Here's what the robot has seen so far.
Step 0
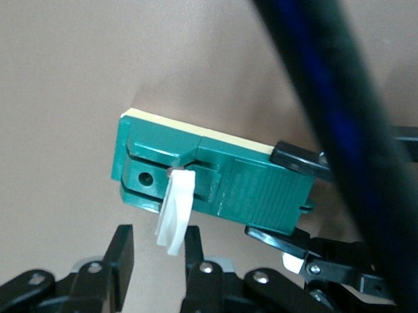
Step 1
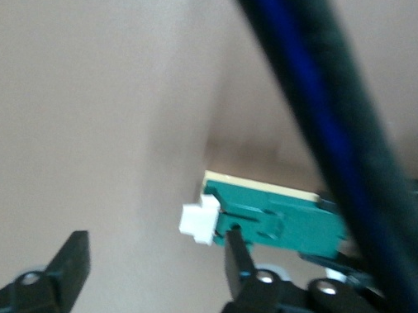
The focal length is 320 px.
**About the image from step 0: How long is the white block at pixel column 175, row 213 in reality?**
1.5 inches

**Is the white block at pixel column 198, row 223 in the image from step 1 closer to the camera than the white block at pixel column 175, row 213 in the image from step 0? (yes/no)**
no

